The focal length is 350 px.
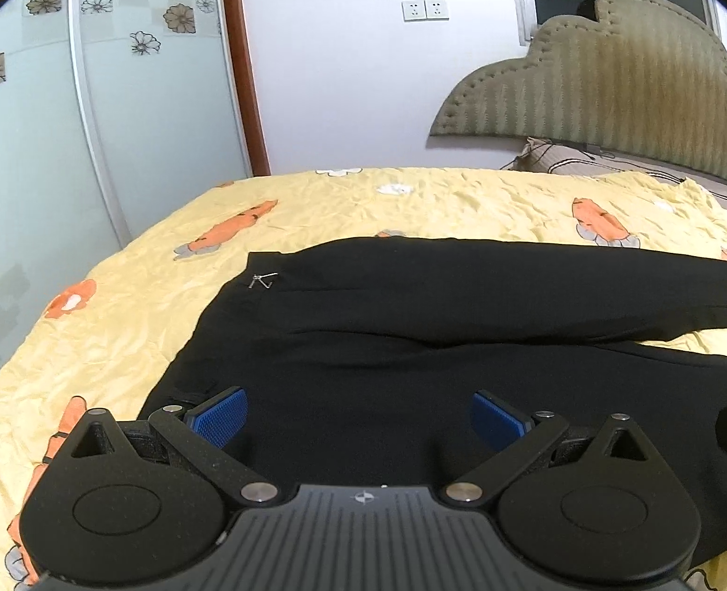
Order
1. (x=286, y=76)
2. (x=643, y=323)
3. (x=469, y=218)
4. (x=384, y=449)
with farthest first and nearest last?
(x=286, y=76)
(x=469, y=218)
(x=643, y=323)
(x=384, y=449)

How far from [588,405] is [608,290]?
147 millimetres

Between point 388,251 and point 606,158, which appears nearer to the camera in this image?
point 388,251

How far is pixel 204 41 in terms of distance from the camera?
1.011 meters

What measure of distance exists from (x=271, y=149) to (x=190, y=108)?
502 millimetres

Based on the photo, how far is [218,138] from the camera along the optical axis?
123.6 cm

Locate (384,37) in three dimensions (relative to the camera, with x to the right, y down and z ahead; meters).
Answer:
(0.084, -1.036, 1.133)

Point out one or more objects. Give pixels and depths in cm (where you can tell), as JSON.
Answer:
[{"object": "pillow", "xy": [550, 158], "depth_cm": 99.2}, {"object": "yellow sheet", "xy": [414, 205], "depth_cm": 55.0}, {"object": "small silver logo", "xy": [261, 280], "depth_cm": 37.6}, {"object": "glass sliding door", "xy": [110, 135]}, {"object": "padded olive headboard", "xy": [601, 88], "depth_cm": 98.6}]

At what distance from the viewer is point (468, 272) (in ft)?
1.150

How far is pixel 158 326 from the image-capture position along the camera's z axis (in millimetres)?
335

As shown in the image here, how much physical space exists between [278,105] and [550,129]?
115.5cm

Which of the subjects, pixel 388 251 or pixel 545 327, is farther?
pixel 388 251

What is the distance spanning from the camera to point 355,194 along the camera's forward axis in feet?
2.031

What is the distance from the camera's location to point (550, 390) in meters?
0.221

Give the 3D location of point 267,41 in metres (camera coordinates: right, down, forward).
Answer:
(-0.414, -1.111, 1.200)

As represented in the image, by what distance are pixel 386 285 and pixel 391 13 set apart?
1.340 m

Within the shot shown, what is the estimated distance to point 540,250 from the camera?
0.377 metres

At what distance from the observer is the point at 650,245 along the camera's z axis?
378 mm
